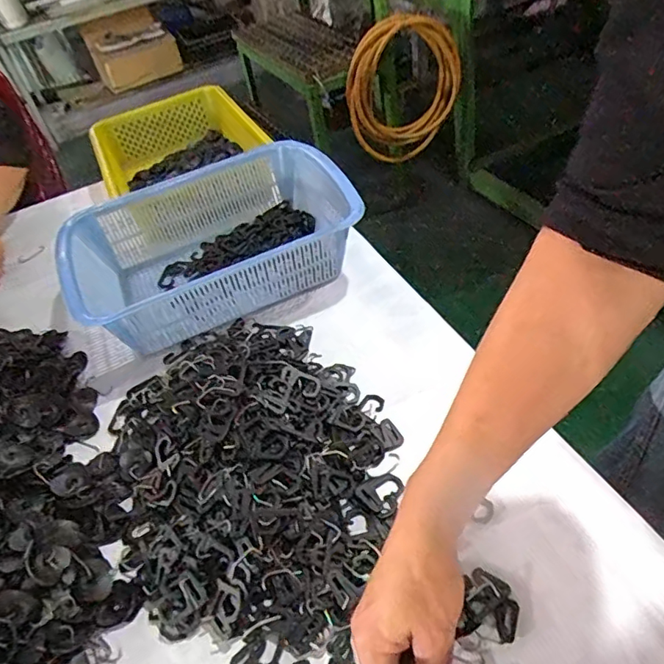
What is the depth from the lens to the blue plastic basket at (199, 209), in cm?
71.1
